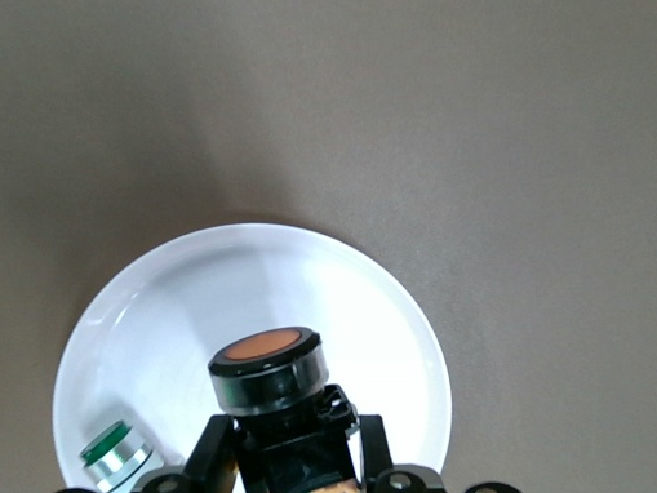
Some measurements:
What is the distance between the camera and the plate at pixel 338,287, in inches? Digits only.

9.3

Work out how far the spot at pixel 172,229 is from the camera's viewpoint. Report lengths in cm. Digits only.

23.4

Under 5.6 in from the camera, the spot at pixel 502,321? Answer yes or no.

No.

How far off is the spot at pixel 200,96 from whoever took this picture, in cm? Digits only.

23.0

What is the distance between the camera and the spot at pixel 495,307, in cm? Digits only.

25.0

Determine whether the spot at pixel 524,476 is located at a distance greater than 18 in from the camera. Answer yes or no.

No.

